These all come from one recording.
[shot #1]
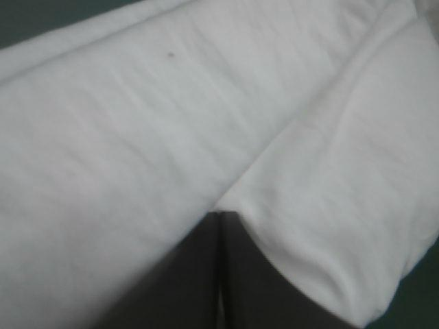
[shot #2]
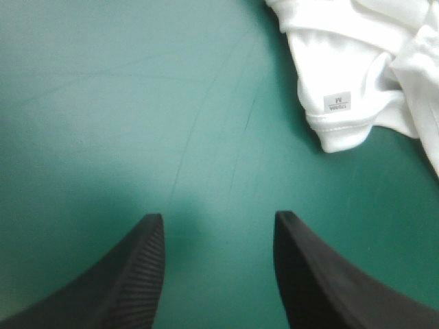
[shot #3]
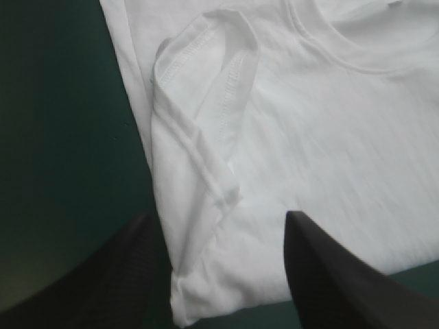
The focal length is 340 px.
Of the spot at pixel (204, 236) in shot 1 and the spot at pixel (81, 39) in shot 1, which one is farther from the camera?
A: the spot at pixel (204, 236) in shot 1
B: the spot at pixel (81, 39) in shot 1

B

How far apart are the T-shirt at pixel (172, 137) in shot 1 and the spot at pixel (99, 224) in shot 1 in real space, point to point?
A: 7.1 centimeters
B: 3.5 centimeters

B

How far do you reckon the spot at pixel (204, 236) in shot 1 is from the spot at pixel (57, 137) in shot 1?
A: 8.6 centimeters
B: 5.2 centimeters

B

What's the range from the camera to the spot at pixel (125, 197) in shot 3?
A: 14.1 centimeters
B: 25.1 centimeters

B

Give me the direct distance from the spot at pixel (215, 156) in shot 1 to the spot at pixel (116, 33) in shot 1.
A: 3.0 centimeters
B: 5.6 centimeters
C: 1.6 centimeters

B

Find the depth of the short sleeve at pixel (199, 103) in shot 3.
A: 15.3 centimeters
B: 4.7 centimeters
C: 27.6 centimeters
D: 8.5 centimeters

C

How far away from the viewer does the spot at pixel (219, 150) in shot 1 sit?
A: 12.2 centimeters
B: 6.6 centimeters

A

